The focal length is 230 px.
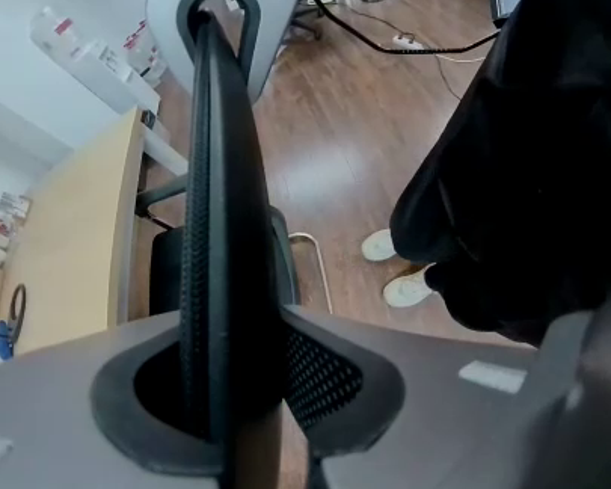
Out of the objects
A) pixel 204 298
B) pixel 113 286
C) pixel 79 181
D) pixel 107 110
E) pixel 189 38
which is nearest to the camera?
pixel 204 298

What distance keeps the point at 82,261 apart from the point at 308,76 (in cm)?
163.6

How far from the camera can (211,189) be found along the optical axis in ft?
0.23

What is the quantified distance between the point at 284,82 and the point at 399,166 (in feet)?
3.23

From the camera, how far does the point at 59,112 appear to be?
665mm

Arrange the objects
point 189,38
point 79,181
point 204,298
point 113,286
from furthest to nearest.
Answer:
point 79,181
point 113,286
point 189,38
point 204,298

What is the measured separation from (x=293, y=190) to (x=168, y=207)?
2.864 ft

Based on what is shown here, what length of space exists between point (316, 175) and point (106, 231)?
0.99m

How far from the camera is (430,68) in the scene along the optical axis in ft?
3.81

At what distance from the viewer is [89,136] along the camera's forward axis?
2.955 feet

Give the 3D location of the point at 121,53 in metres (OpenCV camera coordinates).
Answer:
(-1.903, -2.030, 1.338)

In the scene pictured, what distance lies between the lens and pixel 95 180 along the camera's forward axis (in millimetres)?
421

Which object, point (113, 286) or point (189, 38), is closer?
point (189, 38)

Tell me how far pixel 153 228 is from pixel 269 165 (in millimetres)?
913

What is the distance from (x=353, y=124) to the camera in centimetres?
117.8

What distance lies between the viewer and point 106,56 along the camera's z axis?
92.0 centimetres

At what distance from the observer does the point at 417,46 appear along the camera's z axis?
3.916ft

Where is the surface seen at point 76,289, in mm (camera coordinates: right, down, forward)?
(-500, 137, 358)

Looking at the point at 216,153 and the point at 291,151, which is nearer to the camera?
the point at 216,153

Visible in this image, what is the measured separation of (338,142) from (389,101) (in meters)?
0.41

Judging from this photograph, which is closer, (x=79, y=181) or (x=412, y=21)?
(x=79, y=181)

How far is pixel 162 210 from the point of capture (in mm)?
1330

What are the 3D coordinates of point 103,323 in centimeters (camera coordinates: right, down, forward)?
(-36.3, 17.6, 32.5)
